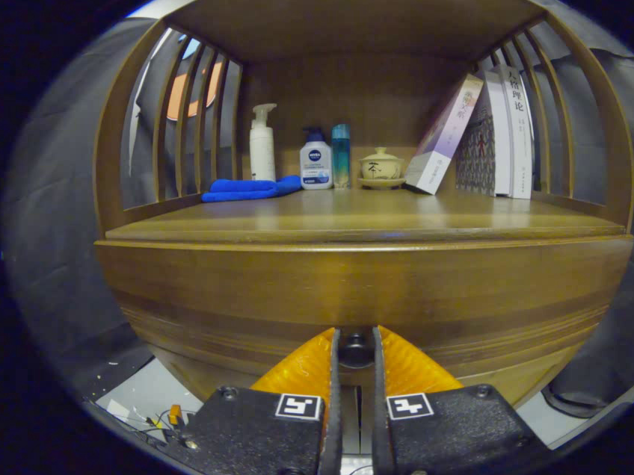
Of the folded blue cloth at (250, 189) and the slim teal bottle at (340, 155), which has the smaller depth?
The folded blue cloth is closest.
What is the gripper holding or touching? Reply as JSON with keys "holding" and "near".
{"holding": null, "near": "drawer knob"}
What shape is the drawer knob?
Round
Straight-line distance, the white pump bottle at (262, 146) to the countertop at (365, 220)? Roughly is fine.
About 33 centimeters, straight-line.
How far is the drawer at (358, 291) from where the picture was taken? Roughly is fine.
14 centimeters from the camera.
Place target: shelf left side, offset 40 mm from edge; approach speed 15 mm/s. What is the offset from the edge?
The offset from the edge is 40 mm.
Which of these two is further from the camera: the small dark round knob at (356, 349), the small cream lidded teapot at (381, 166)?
That's the small cream lidded teapot.
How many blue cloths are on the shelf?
Just one
